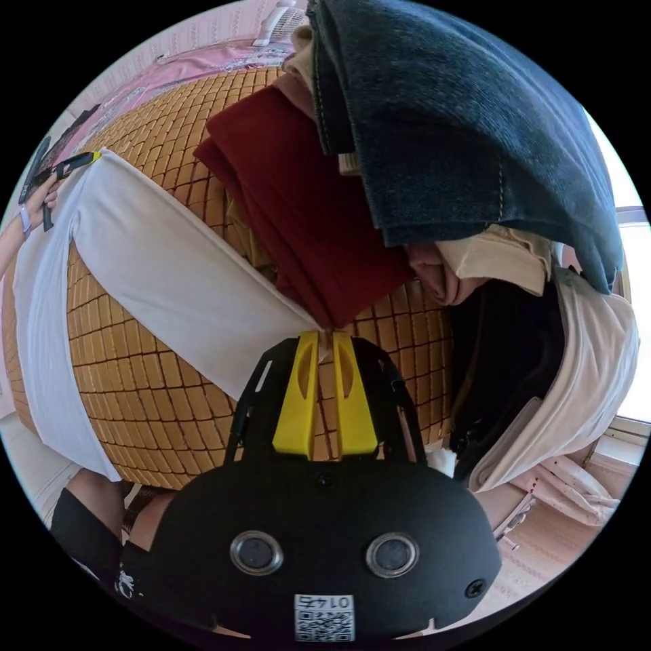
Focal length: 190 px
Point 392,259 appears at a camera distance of 149 millimetres.
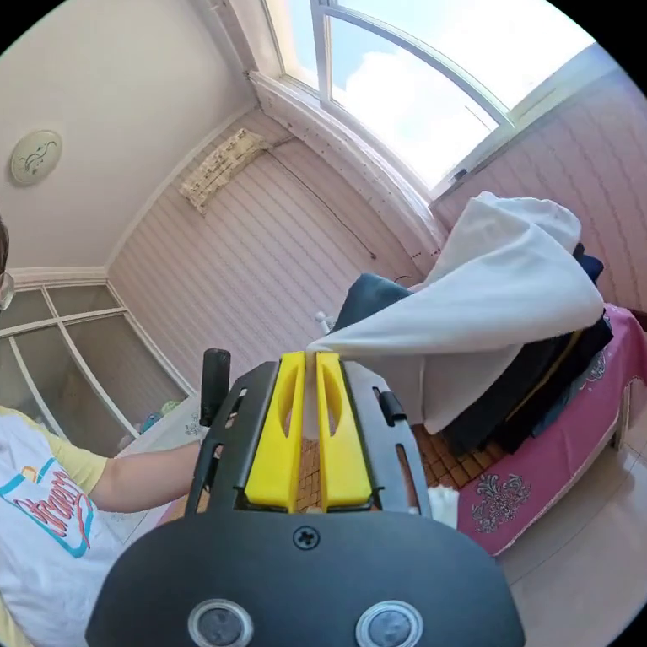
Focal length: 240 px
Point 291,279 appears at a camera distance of 2128 millimetres.
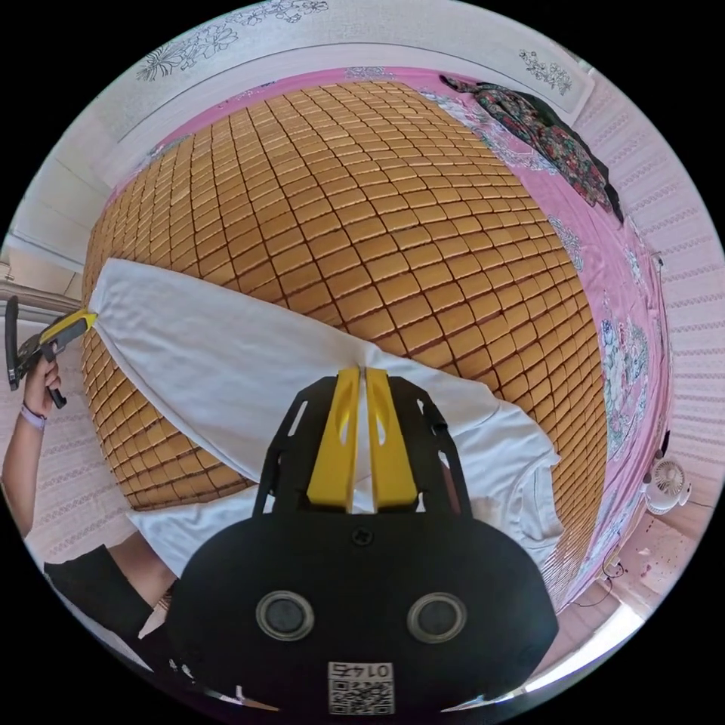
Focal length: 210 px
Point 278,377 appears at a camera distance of 169 millimetres.
